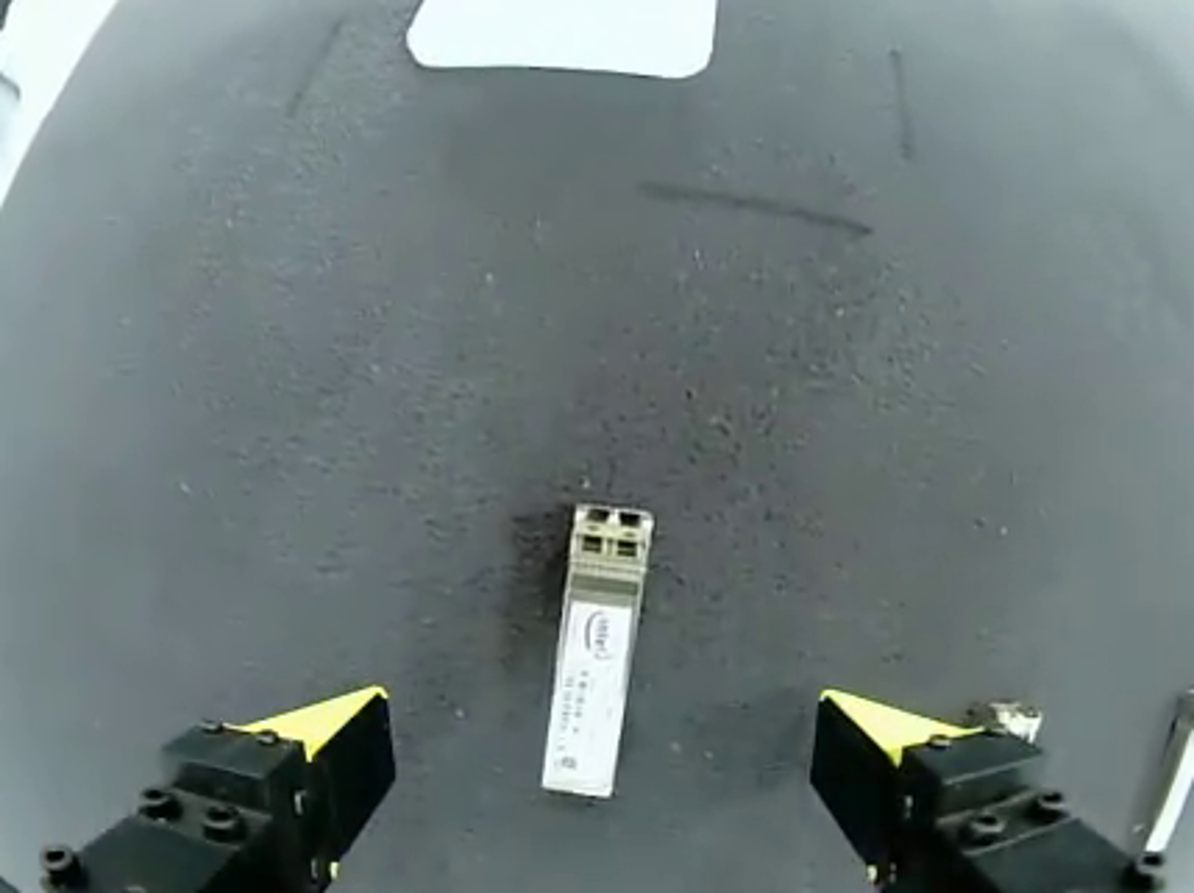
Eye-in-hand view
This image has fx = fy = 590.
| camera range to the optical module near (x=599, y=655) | 106 mm |
